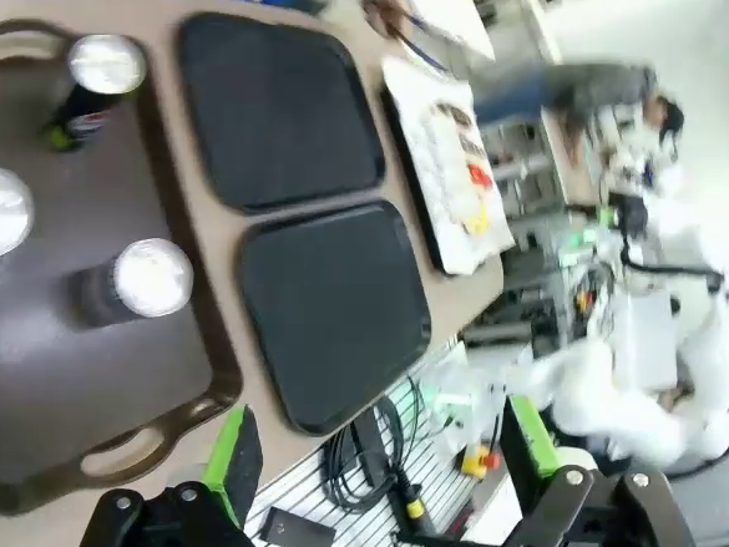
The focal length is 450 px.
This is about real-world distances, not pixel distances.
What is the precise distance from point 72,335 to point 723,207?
4.264 metres

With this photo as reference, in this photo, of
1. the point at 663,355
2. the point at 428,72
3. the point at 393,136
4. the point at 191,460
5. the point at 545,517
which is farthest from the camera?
the point at 663,355

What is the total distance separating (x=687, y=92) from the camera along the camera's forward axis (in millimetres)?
2787

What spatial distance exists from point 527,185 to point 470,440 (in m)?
1.711

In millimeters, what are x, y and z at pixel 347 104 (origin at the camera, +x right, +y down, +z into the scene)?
(-27, -263, 670)

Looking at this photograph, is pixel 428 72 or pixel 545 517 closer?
pixel 545 517

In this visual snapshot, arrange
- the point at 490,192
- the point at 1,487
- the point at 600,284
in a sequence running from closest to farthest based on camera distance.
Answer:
the point at 1,487, the point at 490,192, the point at 600,284

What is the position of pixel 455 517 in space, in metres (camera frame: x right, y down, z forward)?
(0.236, 0.635, 1.044)

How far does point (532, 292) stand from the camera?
2.438 meters

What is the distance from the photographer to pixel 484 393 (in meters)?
0.963

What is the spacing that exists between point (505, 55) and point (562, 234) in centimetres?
137.2

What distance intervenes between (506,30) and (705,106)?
1.822 m

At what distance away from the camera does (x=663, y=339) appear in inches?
82.44

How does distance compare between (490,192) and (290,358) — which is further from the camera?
(490,192)

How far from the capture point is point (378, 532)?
0.817m

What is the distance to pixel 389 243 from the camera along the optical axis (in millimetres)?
706

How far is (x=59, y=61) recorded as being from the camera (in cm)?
32.9

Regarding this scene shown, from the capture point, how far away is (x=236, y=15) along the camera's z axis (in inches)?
20.38

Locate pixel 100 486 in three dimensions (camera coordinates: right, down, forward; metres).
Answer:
(-0.216, 0.175, 0.297)

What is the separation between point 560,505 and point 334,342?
0.508m

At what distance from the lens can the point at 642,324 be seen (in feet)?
7.223

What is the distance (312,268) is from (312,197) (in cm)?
9.5
